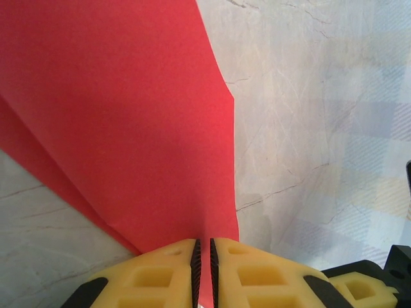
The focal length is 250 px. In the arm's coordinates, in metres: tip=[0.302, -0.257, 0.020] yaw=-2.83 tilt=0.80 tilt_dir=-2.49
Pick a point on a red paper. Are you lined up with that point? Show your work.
Red paper: pixel (129, 115)
Going straight down, the gripper lands at: (200, 247)
Error right in the picture ≈ -0.026 m
Error up in the picture ≈ 0.049 m
Picture right, in the arm's axes = (cos(yaw), sin(yaw)) = (cos(-2.83), sin(-2.83)) = (-0.952, -0.307)
Picture up, in the arm's axes = (-sin(yaw), cos(yaw)) = (0.307, -0.952)
Move = error right × picture right + error up × picture up = -0.026 × (-0.952, -0.307) + 0.049 × (0.307, -0.952) = (0.040, -0.039) m
Goal = tip + move = (0.302, -0.257) + (0.040, -0.039) = (0.342, -0.296) m
Distance to move = √(0.040² + (-0.039)²) = 0.056 m
Lined up (within 0.02 m)? 0.056 ≥ 0.02, so no
